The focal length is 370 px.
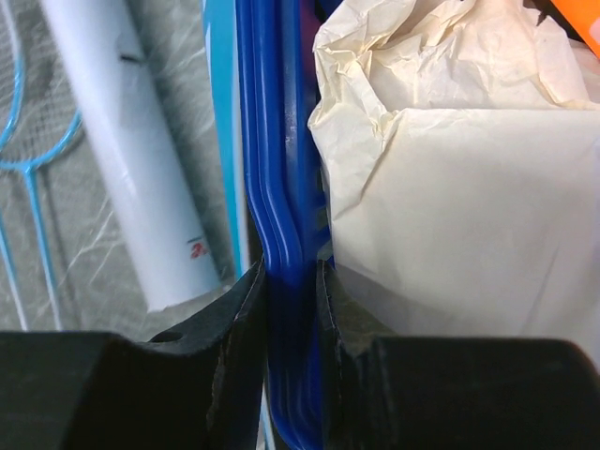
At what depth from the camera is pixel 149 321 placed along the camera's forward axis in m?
0.386

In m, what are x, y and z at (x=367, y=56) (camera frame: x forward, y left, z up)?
(0.117, -0.019, 0.053)

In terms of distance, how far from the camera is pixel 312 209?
127 millimetres

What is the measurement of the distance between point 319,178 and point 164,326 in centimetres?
32.1

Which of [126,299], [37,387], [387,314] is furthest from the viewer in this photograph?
[126,299]

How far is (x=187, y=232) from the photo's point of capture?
311 mm

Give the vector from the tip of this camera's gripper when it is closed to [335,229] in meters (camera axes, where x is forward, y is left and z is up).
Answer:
(-0.021, -0.015, 0.016)

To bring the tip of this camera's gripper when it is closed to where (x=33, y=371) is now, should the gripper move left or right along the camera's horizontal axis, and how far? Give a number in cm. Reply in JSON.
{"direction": "left", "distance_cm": 1.8}

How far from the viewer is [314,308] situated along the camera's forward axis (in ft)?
0.304

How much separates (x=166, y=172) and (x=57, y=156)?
0.552 ft

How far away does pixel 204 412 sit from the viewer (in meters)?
0.043

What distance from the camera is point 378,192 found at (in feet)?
0.391

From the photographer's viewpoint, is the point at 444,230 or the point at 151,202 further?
the point at 151,202

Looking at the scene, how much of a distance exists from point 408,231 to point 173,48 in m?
0.315

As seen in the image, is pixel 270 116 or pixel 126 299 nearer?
pixel 270 116

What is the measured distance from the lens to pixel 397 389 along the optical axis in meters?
0.030

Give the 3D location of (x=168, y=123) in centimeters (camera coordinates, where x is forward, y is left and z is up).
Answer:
(34.9, 13.2, 9.5)

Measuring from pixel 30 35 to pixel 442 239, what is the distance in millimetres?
459

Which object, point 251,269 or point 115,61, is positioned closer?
point 251,269

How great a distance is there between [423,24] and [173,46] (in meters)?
0.292

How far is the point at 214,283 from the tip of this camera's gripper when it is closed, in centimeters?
19.3

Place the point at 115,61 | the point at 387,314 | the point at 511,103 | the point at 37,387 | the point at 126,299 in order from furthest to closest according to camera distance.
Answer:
the point at 126,299 → the point at 115,61 → the point at 387,314 → the point at 511,103 → the point at 37,387

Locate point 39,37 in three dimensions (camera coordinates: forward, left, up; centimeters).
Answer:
(37.1, 27.2, 18.9)

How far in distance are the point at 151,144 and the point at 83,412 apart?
30.5 cm

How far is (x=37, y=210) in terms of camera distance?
39.2 centimetres

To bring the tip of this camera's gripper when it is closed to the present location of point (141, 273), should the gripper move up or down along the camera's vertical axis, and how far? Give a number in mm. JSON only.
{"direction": "down", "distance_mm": 24}

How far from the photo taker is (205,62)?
0.333 metres
